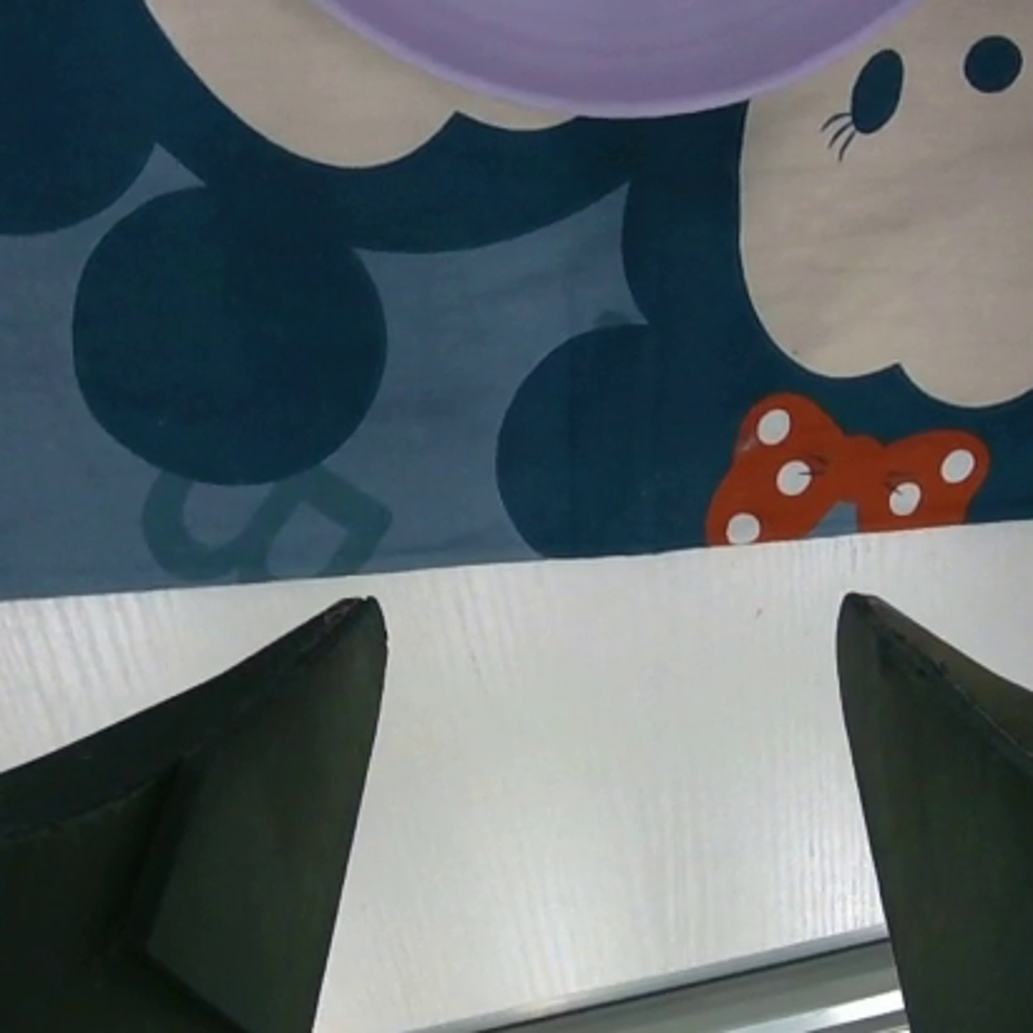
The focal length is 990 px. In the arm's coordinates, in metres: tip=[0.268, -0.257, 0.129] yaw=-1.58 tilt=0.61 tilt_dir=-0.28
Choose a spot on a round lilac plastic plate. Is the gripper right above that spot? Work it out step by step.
Round lilac plastic plate: at (584, 3)
Where the gripper would land: (533, 451)
Gap right in the image: about 0.014 m
Gap up in the image: about 0.104 m
Image right, in the arm's axes = (cos(yaw), sin(yaw)) = (cos(-1.58), sin(-1.58)) = (-0.009, -1.000)
Image up, in the arm's axes = (-sin(yaw), cos(yaw)) = (1.000, -0.009)
Move = gap right * image right + gap up * image up = 0.014 * (-0.009, -1.000) + 0.104 * (1.000, -0.009) = (0.104, -0.015) m
New position = tip + move = (0.268, -0.257) + (0.104, -0.015) = (0.372, -0.272) m
Length of the move = sqrt(0.104^2 + (-0.015)^2) = 0.105 m
Lined up (within 0.02 m)? 0.105 >= 0.02, so no
